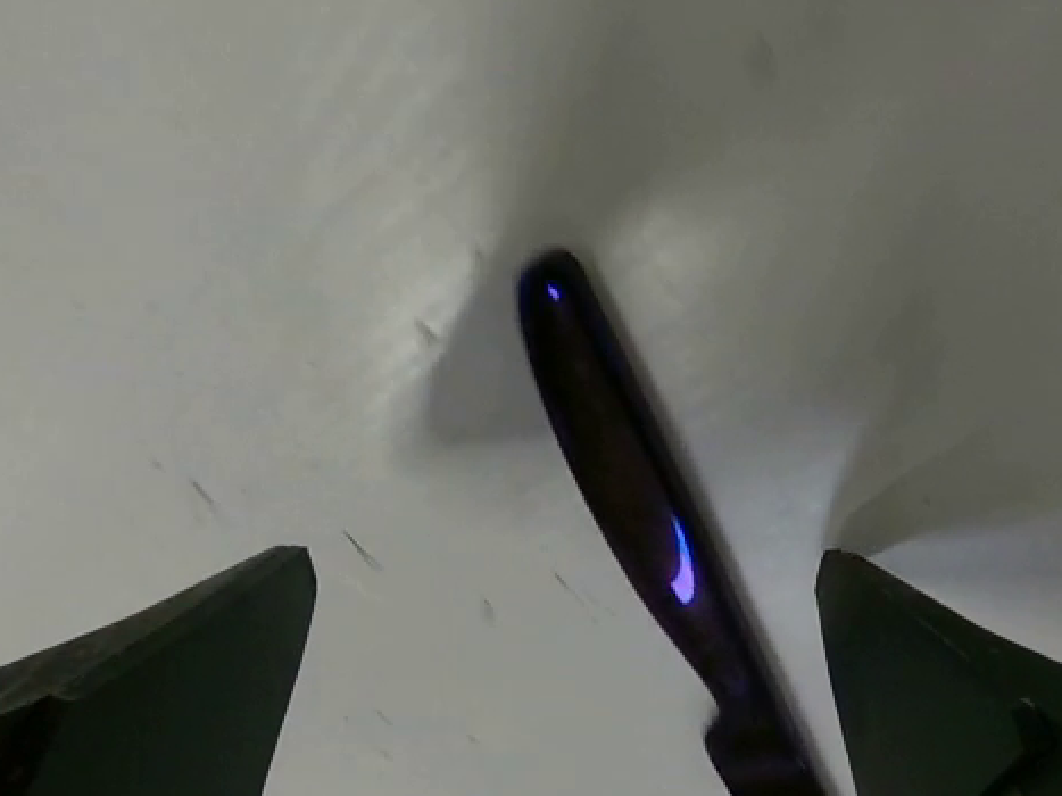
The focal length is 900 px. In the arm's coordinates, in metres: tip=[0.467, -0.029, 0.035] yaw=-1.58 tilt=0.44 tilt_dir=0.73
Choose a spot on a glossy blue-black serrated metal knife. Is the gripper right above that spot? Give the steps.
Glossy blue-black serrated metal knife: at (603, 417)
Going straight down, the gripper lands at: (586, 523)
Offset right in the image ~ 0.003 m
Offset up in the image ~ 0.023 m
Image right, in the arm's axes = (cos(yaw), sin(yaw)) = (cos(-1.58), sin(-1.58)) = (-0.009, -1.000)
Image up, in the arm's axes = (-sin(yaw), cos(yaw)) = (1.000, -0.009)
Move = offset right * image right + offset up * image up = 0.003 * (-0.009, -1.000) + 0.023 * (1.000, -0.009) = (0.023, -0.003) m
Goal = tip + move = (0.467, -0.029) + (0.023, -0.003) = (0.490, -0.032) m
Distance to move = sqrt(0.023**2 + (-0.003)**2) = 0.023 m
Lined up (within 0.02 m)? 0.023 >= 0.02, so no
